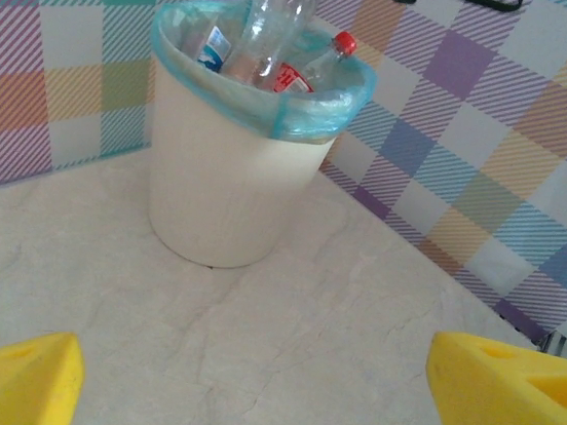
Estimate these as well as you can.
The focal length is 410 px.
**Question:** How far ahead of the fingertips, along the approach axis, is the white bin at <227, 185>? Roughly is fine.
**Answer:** It's 0.37 m.

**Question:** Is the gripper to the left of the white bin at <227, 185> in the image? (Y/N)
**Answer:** N

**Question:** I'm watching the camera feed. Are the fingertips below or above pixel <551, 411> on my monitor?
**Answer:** In the photo, the fingertips are above pixel <551, 411>.

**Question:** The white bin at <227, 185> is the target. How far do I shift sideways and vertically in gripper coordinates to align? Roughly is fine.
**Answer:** The gripper should go 0.03 m to the left and 0.12 m down.

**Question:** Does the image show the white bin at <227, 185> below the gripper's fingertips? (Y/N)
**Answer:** N.

